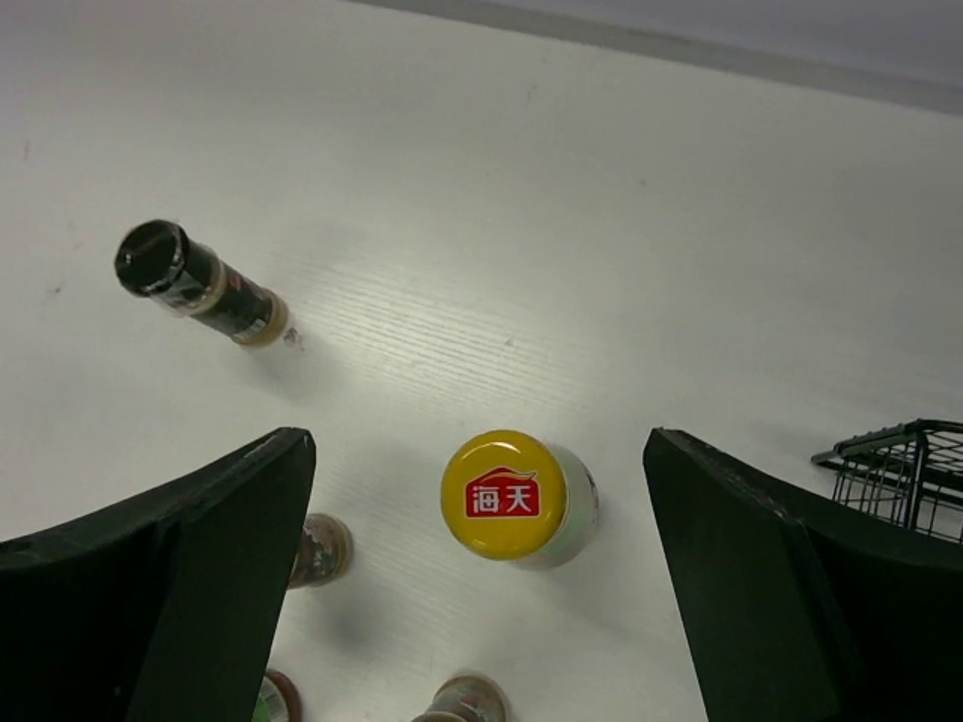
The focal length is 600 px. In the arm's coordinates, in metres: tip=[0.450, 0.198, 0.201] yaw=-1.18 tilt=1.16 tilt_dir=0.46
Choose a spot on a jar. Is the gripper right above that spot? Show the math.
Jar: at (470, 698)
Where the gripper would land: (476, 442)
Error right in the picture ≈ -0.033 m
Error up in the picture ≈ -0.098 m
Picture right, in the arm's axes = (cos(yaw), sin(yaw)) = (cos(-1.18), sin(-1.18)) = (0.381, -0.925)
Picture up, in the arm's axes = (-sin(yaw), cos(yaw)) = (0.925, 0.381)
Move = error right × picture right + error up × picture up = -0.033 × (0.381, -0.925) + (-0.098) × (0.925, 0.381) = (-0.103, -0.007) m
Goal = tip + move = (0.450, 0.198) + (-0.103, -0.007) = (0.347, 0.191) m
Distance to move = √((-0.103)² + (-0.007)²) = 0.103 m
Lined up (within 0.02 m)? 0.103 ≥ 0.02, so no
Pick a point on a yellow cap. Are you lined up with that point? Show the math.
Yellow cap: at (503, 482)
Where the gripper would land: (476, 442)
Error right in the picture ≈ 0.006 m
Error up in the picture ≈ -0.010 m
Picture right, in the arm's axes = (cos(yaw), sin(yaw)) = (cos(-1.18), sin(-1.18)) = (0.381, -0.925)
Picture up, in the arm's axes = (-sin(yaw), cos(yaw)) = (0.925, 0.381)
Move = error right × picture right + error up × picture up = 0.006 × (0.381, -0.925) + (-0.010) × (0.925, 0.381) = (-0.007, -0.009) m
Goal = tip + move = (0.450, 0.198) + (-0.007, -0.009) = (0.443, 0.189) m
Distance to move = √((-0.007)² + (-0.009)²) = 0.011 m
Lined up (within 0.02 m)? 0.011 < 0.02, so yes
